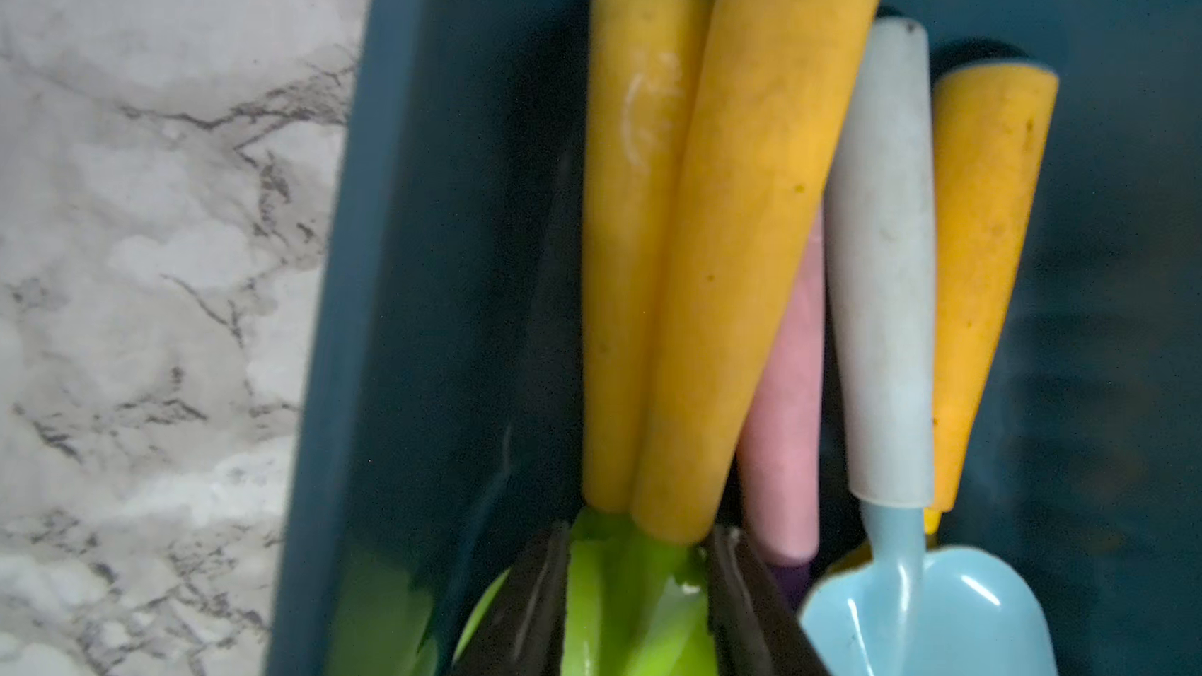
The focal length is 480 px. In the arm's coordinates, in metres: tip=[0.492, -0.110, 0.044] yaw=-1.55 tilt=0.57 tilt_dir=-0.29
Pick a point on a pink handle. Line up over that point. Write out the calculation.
Pink handle: at (787, 435)
Where the gripper would land: (635, 551)
Error right in the image ~ 0.032 m
Error up in the image ~ 0.020 m
Image right, in the arm's axes = (cos(yaw), sin(yaw)) = (cos(-1.55), sin(-1.55)) = (0.021, -1.000)
Image up, in the arm's axes = (-sin(yaw), cos(yaw)) = (1.000, 0.021)
Move = error right * image right + error up * image up = 0.032 * (0.021, -1.000) + 0.020 * (1.000, 0.021) = (0.021, -0.032) m
Target = tip + move = (0.492, -0.110) + (0.021, -0.032) = (0.513, -0.142) m
Length of the move = sqrt(0.021**2 + (-0.032)**2) = 0.038 m
Lined up already (within 0.02 m)? 0.038 >= 0.02, so no
